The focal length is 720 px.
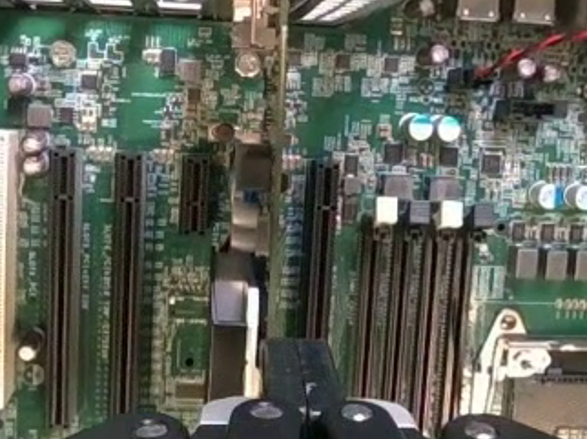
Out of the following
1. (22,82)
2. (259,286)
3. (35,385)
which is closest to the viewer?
(259,286)

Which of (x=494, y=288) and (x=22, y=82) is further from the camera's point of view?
(x=494, y=288)

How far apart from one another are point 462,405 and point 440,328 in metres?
0.028

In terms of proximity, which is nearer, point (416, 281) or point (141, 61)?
point (141, 61)

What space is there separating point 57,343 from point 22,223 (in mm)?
40

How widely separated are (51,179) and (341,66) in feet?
0.322

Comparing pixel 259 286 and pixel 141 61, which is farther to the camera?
pixel 141 61

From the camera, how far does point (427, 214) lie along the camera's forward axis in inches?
8.82

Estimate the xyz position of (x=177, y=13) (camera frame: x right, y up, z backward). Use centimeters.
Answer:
(-3.6, 6.4, -21.8)

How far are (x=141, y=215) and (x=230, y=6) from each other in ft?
0.232

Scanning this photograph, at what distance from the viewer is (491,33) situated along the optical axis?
9.21 inches

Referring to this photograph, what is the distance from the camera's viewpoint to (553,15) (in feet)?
0.727

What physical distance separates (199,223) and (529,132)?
0.372ft

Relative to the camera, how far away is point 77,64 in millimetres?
220

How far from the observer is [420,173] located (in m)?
0.240

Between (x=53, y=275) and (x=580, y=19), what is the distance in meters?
0.178

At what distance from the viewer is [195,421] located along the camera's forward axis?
241 millimetres

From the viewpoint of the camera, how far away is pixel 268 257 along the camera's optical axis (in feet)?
0.545

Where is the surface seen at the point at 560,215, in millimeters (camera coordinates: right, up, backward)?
(90, 2, -249)

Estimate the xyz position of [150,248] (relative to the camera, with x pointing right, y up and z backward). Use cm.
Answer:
(-4.6, -0.9, -23.1)

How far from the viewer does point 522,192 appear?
0.807 ft

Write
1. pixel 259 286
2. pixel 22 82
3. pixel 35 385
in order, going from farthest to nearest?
pixel 35 385 → pixel 22 82 → pixel 259 286

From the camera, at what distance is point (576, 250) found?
0.247m
